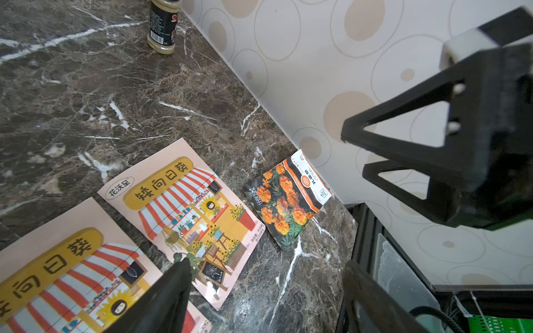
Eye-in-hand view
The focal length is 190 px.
From the camera, how far is the marigold packet located at x=287, y=194 in centimetres? Leave out the unit.
=> 33.0
I'd like to know the width of the marigold packet located at x=287, y=194. (in centimetres) Leave out the unit.
=> 10.7
